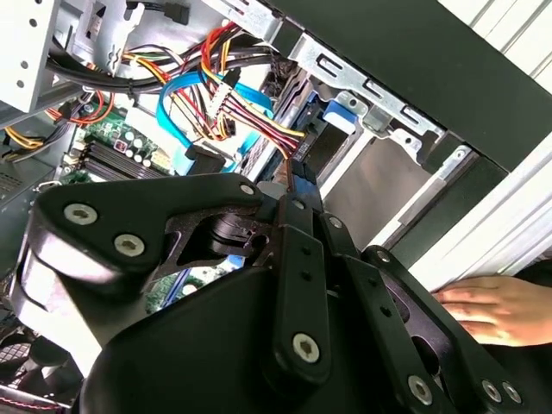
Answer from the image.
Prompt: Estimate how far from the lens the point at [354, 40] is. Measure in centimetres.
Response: 13.9 cm

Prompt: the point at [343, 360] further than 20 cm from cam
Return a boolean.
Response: false

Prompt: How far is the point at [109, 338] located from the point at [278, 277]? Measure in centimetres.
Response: 3.8 cm

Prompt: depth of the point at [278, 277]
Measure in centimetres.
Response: 8.3 cm

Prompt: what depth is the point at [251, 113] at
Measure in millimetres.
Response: 166 mm

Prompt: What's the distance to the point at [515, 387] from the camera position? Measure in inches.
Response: 3.3 in

